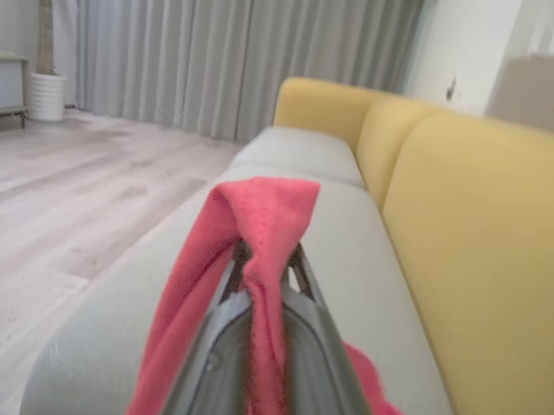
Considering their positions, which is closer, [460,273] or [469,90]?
[460,273]

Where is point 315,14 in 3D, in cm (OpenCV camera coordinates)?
(31.2, -158.9, 319.3)

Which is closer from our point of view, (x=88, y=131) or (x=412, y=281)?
(x=412, y=281)

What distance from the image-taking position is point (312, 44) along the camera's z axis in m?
3.261

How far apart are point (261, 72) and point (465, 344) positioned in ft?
10.332

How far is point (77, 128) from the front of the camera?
9.756 feet

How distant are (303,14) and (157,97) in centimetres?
148.8

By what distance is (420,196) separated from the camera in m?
1.014

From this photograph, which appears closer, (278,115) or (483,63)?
(483,63)

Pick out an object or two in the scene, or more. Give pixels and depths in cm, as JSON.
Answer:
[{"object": "yellow-backed grey fabric sofa", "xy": [545, 261], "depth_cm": 46.2}, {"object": "tall potted plant", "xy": [46, 97], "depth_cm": 285.3}]

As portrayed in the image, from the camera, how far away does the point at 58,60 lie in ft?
10.696

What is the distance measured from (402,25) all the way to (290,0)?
92.9 cm

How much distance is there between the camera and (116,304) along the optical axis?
0.552 meters

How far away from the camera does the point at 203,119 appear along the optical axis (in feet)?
11.604

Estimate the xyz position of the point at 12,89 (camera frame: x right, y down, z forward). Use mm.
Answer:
(-1742, -780, 2459)

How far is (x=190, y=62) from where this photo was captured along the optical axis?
11.229 feet

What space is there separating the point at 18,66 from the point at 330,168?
2250 millimetres

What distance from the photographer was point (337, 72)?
3305 millimetres
